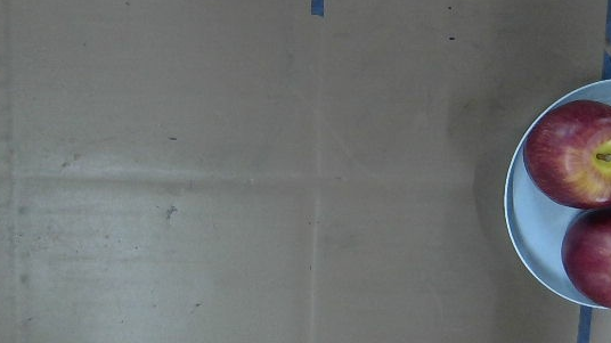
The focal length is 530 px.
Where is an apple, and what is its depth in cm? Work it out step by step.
Location: (585, 152)
Endpoints: (568, 205), (602, 103)
Apparent size = sqrt((602 - 568)**2 + (205 - 103)**2) = 108 px
True size ~ 7.4 cm
Distance = focal length * true size / apparent size = 530 * 7.4 / 108 = 36.3 cm
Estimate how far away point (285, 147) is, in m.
0.43
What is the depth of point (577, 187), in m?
0.36
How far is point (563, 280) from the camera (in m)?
0.43
